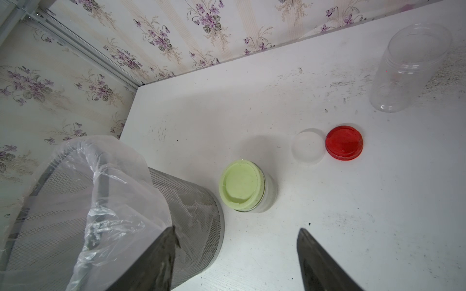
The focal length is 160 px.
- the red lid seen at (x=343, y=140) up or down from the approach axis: Down.
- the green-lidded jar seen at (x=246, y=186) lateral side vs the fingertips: Right.
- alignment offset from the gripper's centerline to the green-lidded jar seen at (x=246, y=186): 19 millimeters to the right and 95 millimeters down.
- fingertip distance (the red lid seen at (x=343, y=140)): 312 millimeters.
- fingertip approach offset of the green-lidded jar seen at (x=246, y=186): 155 millimeters.
